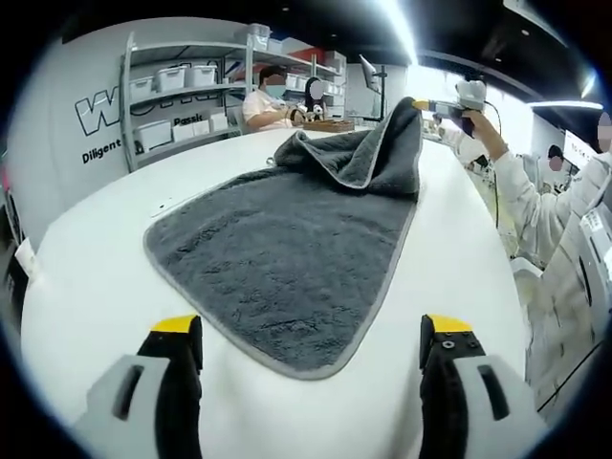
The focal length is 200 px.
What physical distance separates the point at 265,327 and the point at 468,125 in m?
0.559

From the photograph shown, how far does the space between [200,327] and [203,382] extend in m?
0.054

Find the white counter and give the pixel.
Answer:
(86, 277)

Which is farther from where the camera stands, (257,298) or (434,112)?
(434,112)

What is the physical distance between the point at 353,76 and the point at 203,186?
553.1 centimetres

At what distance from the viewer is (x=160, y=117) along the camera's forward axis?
5.438 ft

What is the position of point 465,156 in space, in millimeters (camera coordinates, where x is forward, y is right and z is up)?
(3439, 3634, 1705)

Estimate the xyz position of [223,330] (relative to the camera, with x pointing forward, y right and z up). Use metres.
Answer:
(0.136, -0.069, -0.081)

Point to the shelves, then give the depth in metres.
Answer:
(182,91), 1.338 metres

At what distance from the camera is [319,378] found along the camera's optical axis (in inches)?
4.36

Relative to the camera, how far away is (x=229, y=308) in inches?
6.01

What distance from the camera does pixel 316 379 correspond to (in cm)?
11.0

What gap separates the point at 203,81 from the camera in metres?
1.479

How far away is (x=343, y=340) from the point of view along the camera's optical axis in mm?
133

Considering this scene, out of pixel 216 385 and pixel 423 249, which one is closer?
pixel 216 385

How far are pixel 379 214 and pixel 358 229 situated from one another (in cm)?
5.5

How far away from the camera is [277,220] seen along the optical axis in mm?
269

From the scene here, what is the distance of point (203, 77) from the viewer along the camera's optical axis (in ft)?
4.759

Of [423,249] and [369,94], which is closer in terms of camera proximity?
[423,249]
